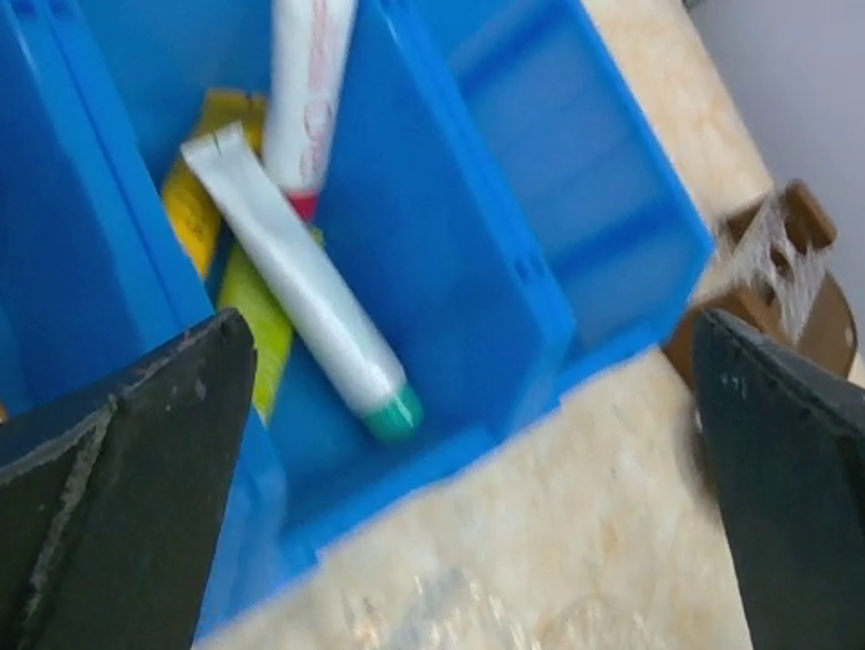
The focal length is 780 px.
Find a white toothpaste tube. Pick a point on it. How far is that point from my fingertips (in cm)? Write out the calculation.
Where the fingertips would meet: pixel (470, 330), depth ≈ 14.9 cm
White toothpaste tube: pixel (337, 332), depth ≈ 34.9 cm
Ahead = object depth - fingertip depth = 34.9 - 14.9 = 20.0 cm
Right of the fingertips ≈ -5.9 cm
Down from the fingertips ≈ 2.7 cm
Distance = √(ahead² + right² + down²) = √(20.0² + (-5.9)² + 2.7²) = 21.0 cm
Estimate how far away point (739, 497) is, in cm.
12.2
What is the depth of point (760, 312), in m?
0.51
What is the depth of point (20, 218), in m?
0.26
